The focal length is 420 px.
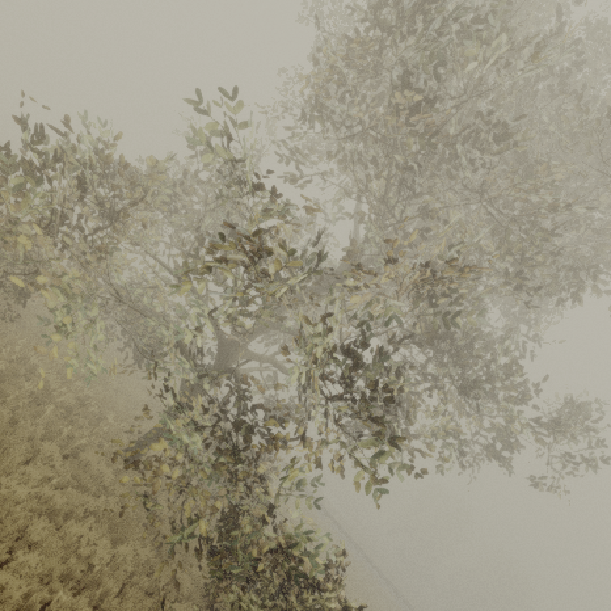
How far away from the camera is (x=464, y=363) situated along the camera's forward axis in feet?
28.8

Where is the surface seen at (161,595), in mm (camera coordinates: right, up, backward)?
(-2665, -5455, -7619)

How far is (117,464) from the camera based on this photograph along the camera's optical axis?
10561 millimetres

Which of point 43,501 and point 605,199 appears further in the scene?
point 605,199

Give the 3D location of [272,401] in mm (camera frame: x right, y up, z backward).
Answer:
(-1223, -3733, -15873)

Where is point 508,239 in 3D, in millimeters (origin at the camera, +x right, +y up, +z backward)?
(3625, 1152, -7367)

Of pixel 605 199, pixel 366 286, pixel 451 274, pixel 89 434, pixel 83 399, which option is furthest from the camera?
pixel 83 399

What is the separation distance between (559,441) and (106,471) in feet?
38.0

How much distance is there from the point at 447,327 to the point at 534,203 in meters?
3.45

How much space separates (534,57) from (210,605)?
12.1 m

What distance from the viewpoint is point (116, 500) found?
9.52 metres

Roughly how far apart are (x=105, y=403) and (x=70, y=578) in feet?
22.9

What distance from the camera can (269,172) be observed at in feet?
16.4

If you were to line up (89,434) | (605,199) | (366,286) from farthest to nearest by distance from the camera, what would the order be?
1. (89,434)
2. (605,199)
3. (366,286)

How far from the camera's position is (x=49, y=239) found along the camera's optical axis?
7.61 m

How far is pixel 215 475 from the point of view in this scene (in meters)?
7.88

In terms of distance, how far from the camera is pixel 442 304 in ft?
35.3

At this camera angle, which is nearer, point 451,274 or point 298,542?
point 451,274

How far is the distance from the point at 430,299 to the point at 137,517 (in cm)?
868

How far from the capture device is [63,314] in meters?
7.28

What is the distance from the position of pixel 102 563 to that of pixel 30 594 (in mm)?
1439

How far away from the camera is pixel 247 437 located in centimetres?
740

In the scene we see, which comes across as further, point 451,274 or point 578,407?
point 578,407
